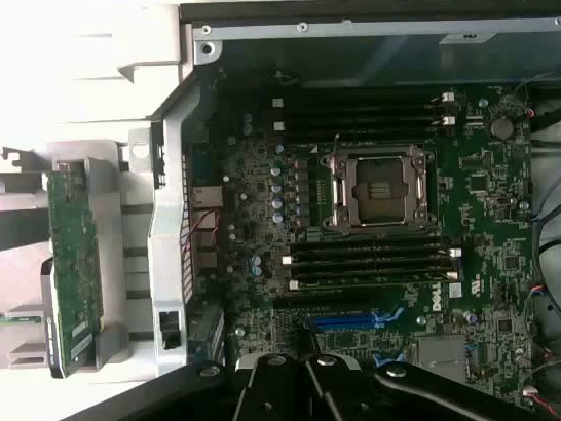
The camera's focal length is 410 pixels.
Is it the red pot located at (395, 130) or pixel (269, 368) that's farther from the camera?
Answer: I can't see the red pot here.
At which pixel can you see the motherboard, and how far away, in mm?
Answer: (482, 213), 369 mm
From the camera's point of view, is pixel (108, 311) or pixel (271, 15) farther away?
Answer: Pixel (108, 311)
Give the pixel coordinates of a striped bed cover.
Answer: I don't see any striped bed cover in this image.
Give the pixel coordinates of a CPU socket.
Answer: (378, 189)
